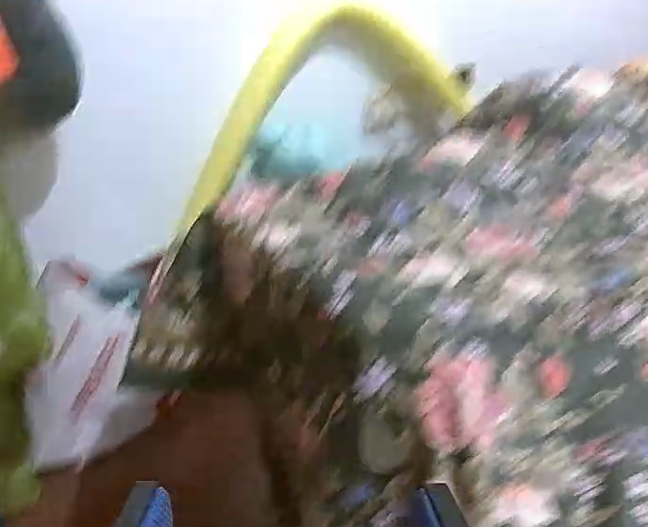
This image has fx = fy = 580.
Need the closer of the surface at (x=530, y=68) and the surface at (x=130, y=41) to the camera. The closer one is the surface at (x=130, y=41).
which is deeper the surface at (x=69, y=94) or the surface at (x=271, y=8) I think the surface at (x=271, y=8).
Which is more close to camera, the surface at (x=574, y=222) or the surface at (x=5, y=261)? The surface at (x=574, y=222), it seems.
